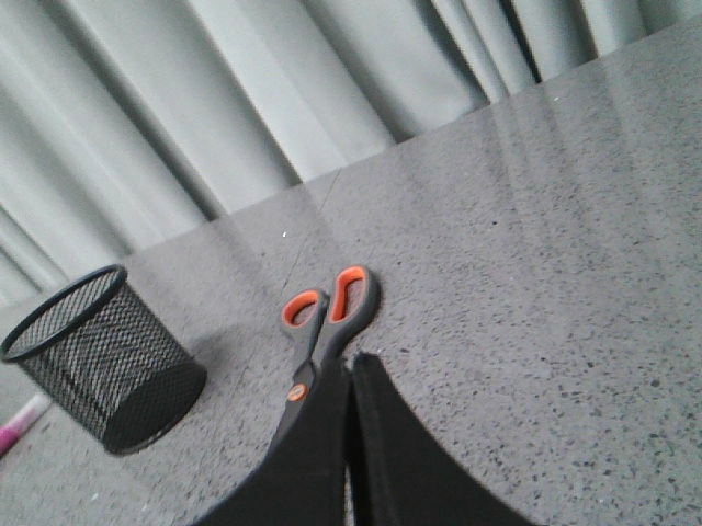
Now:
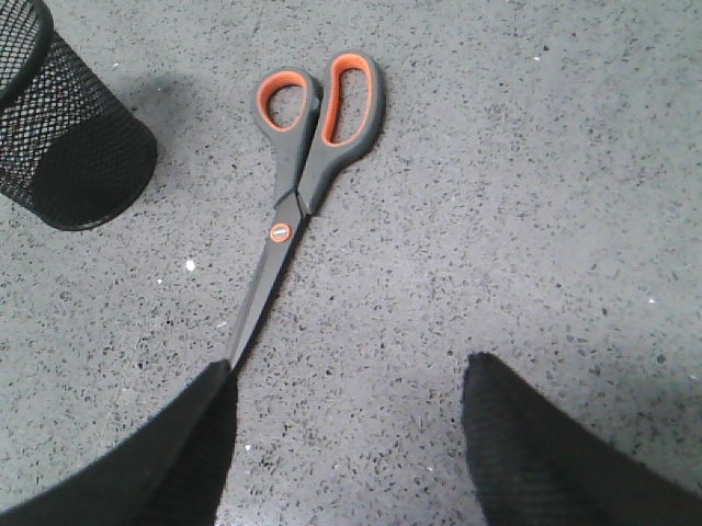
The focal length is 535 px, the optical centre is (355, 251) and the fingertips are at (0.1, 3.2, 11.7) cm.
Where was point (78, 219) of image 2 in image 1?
[136, 438]
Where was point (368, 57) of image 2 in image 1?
[362, 266]
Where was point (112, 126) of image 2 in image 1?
[176, 368]
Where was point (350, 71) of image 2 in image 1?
[353, 282]
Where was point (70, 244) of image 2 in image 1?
[127, 464]
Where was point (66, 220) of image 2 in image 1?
[126, 444]
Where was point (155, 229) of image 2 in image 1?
[197, 430]
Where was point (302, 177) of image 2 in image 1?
[315, 350]
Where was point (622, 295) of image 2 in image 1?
[601, 347]
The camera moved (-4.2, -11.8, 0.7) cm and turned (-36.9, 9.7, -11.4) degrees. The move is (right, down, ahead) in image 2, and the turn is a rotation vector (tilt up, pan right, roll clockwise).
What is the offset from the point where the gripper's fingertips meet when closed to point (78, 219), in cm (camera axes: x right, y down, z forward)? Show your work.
Same point in image 1: (136, 438)
Lens distortion: small
Without the rotation = (136, 438) rotated by (36.9, -9.7, 11.4) degrees = (14, 19)
Disparity in y = 19 - 219 = -200 px
Pixels from centre = 19 - 251 = -232 px
Depth = (focal length * move down - pixels from centre * move ahead) / disparity = (535 * (-11.8) - (-232) * 0.7) / (-200) = (-6313 - (-162.4)) / (-200) = -6150.6 / (-200) = 30.8 cm
Right of the camera ~ -15.7 cm
Down from the camera ~ -1.8 cm
From the fingertips = (right, down, depth) - fingertips = (-15.7, -1.8, 30.8) - (0.1, 3.2, 11.7) = (-15.8, -5.0, 19.1) cm
If I closed now, would that point be between the fingertips? no
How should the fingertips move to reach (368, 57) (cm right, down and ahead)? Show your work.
Same point in image 1: (362, 266)
Lens distortion: small
Without the rotation = (362, 266) rotated by (36.9, -9.7, 11.4) degrees = (296, -138)
Disparity in y = -138 - 57 = -195 px
Pixels from centre = -138 - 251 = -389 px
Depth = (focal length * move down - pixels from centre * move ahead) / disparity = (535 * (-11.8) - (-389) * 0.7) / (-195) = (-6313 - (-272.3)) / (-195) = -6040.7 / (-195) = 31.0 cm
Right of the camera = (x - centre x) * depth / focal length = (368 - 355) * 31.0 / 535 = 0.8 cm
Down from the camera = (y - centre y) * depth / focal length = (57 - 251) * 31.0 / 535 = -11.2 cm
From the fingertips = (right, down, depth) - fingertips = (0.8, -11.2, 31.0) - (0.1, 3.2, 11.7) = (0.7, -14.4, 19.3) cm
If I closed now, would that point be between the fingertips? no
